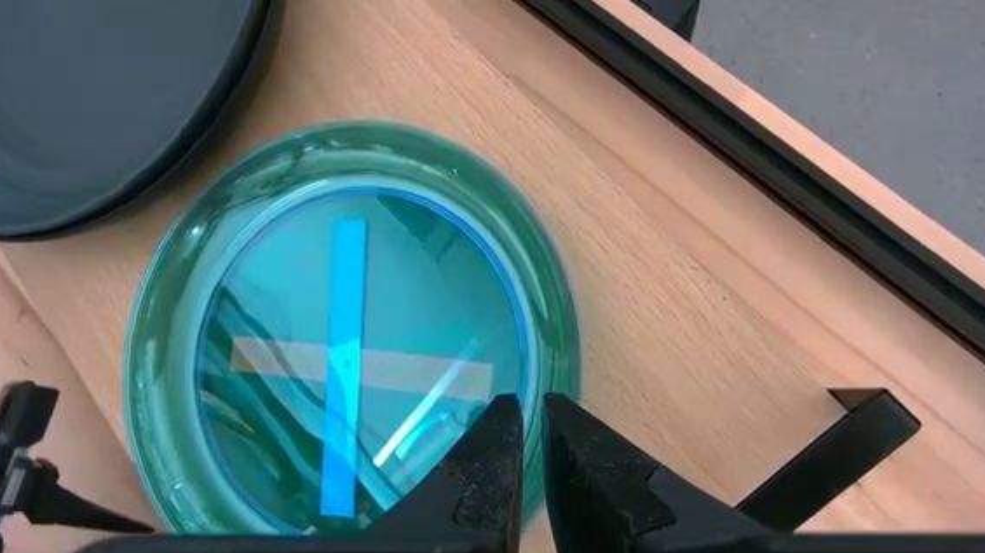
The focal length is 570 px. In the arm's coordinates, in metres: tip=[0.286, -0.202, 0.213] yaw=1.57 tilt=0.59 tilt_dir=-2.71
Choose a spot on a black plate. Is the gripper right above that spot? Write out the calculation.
Black plate: pixel (81, 88)
Going straight down, the gripper lands at: (576, 416)
Gap right in the picture: about -0.194 m
Gap up in the picture: about 0.131 m
Picture right, in the arm's axes = (cos(yaw), sin(yaw)) = (cos(1.57), sin(1.57)) = (0.001, 1.000)
Picture up, in the arm's axes = (-sin(yaw), cos(yaw)) = (-1.000, 0.001)
Move = gap right * picture right + gap up * picture up = -0.194 * (0.001, 1.000) + 0.131 * (-1.000, 0.001) = (-0.131, -0.194) m
Goal = tip + move = (0.286, -0.202) + (-0.131, -0.194) = (0.155, -0.396) m
Length of the move = sqrt((-0.131)^2 + (-0.194)^2) = 0.234 m
Lined up (within 0.02 m)? 0.234 >= 0.02, so no
